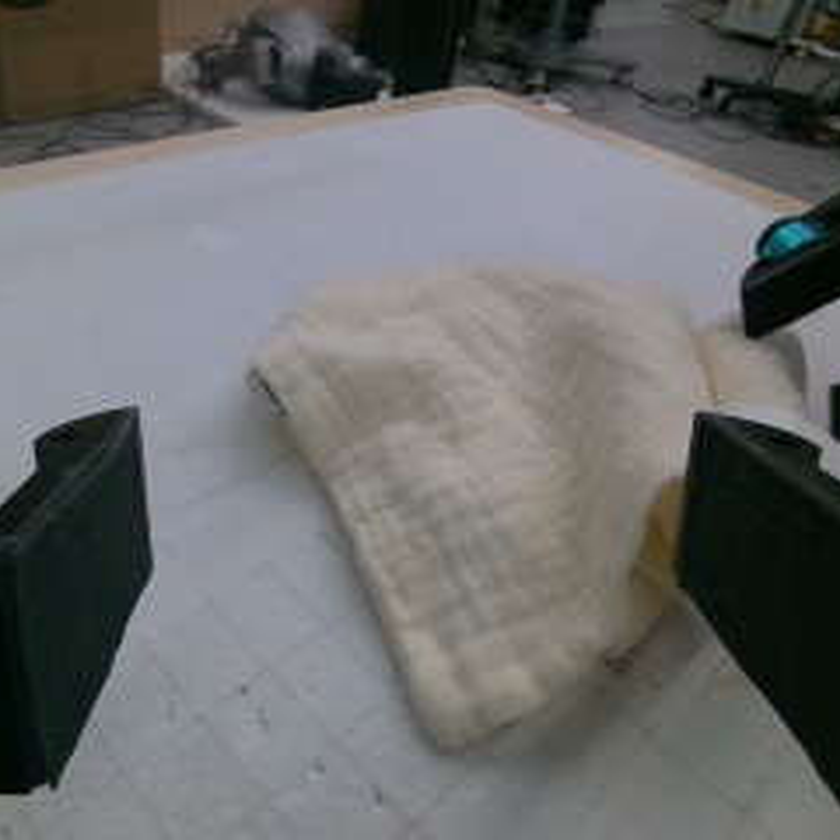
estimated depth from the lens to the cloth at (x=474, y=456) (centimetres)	21.5
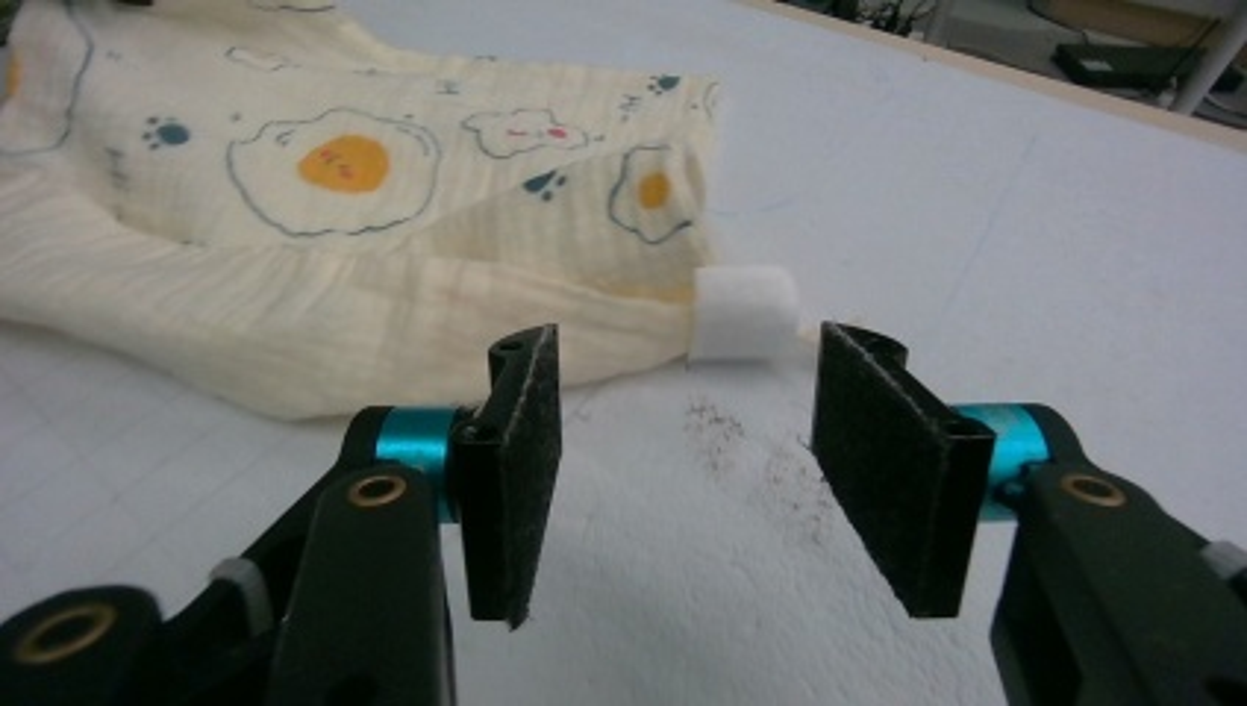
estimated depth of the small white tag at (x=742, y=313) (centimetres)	18.7
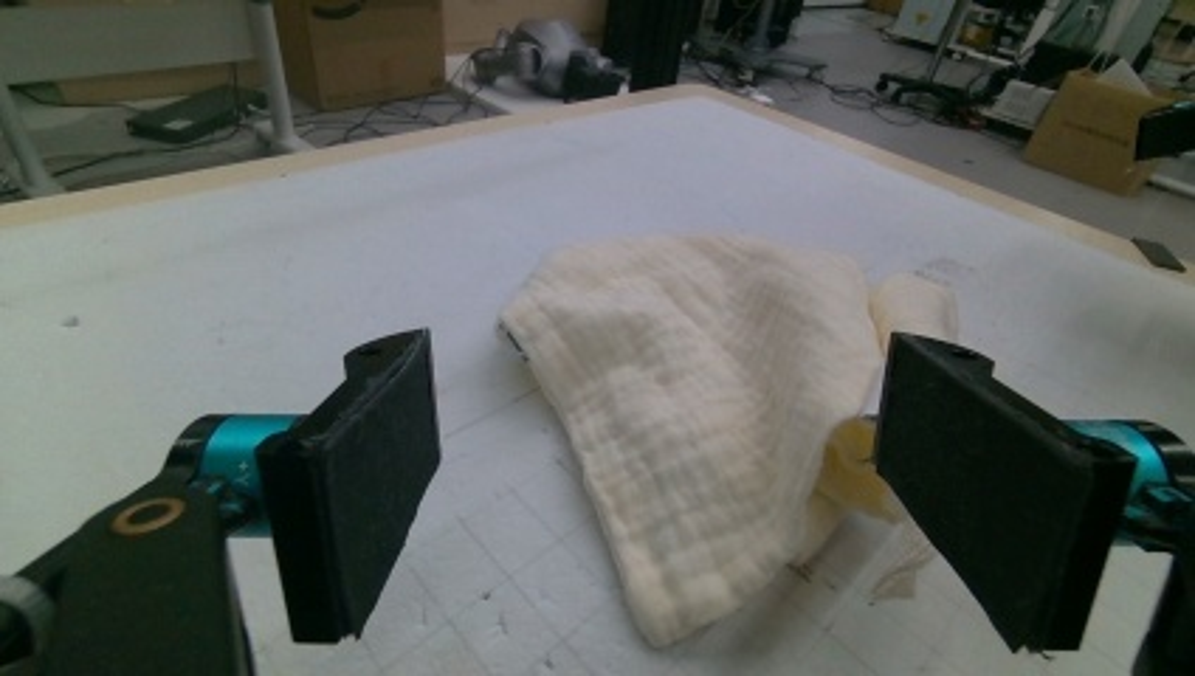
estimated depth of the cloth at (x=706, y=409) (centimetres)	20.3
